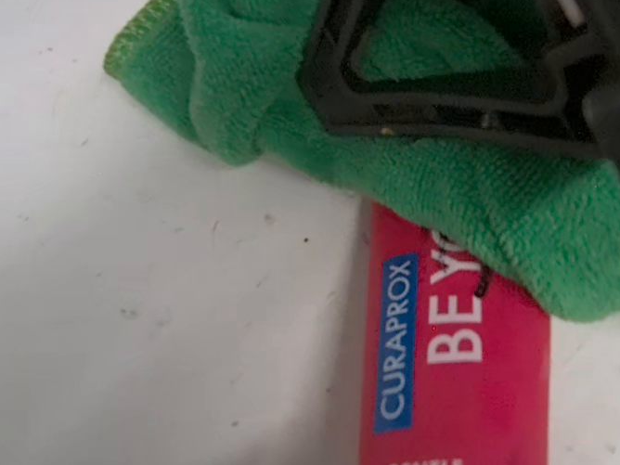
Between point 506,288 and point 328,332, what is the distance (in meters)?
0.049

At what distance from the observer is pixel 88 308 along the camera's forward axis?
0.511ft

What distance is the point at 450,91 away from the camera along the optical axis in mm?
103

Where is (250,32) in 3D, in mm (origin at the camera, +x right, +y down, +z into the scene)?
(-11, -37, 125)

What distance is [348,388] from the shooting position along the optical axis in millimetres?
137

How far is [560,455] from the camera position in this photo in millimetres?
123

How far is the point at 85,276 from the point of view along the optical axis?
0.158 meters

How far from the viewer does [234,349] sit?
14.5 centimetres

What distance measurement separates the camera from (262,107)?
0.434ft

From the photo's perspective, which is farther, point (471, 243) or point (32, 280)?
point (32, 280)

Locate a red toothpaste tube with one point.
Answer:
[460,410]

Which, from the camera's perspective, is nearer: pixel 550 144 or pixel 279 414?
pixel 550 144

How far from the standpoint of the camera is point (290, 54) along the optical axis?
126 mm

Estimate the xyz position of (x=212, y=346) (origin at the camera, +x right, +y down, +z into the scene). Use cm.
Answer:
(-2.0, 2.3, 14.7)

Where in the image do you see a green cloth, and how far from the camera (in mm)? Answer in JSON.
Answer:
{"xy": [516, 215], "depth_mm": 101}

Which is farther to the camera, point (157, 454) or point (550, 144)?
point (157, 454)
